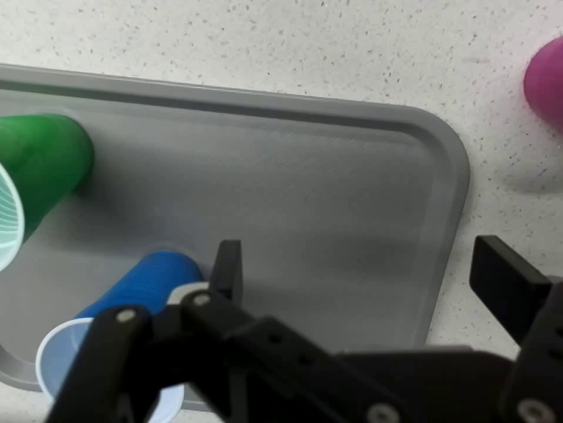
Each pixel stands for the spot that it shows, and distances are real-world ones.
Operator: What is the Euclidean distance between the point at (320, 25) and the point at (203, 189)?
Robot: Looks like 5.9 inches.
Operator: How far back from the lens is the point at (358, 400)?
Robot: About 2.8 inches from the camera.
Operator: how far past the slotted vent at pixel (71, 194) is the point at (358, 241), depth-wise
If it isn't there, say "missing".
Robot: missing
